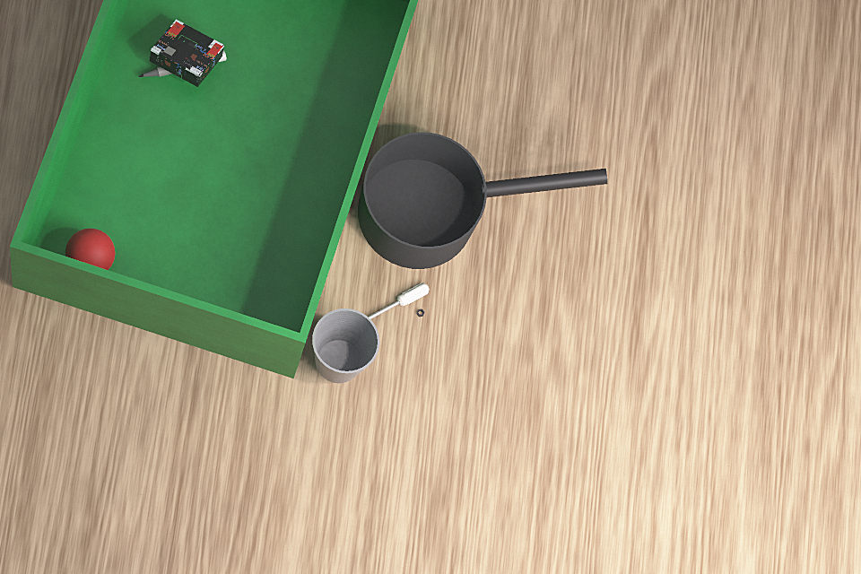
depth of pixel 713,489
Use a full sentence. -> The camera depth at pixel 713,489 is 10.9 ft.
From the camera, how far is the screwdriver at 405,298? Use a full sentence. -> The estimated depth of the screwdriver at 405,298 from the camera is 10.9 ft.
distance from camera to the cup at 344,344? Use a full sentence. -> The range from the camera to the cup at 344,344 is 10.8 ft.
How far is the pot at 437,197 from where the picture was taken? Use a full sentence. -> In this image, the depth of the pot at 437,197 is roughly 11.1 ft.
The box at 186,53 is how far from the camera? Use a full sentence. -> The estimated depth of the box at 186,53 from the camera is 11.0 ft.
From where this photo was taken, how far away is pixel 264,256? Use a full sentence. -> The camera depth at pixel 264,256 is 10.9 ft.
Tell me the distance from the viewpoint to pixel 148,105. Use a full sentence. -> From the lens, pixel 148,105 is about 11.1 ft away.
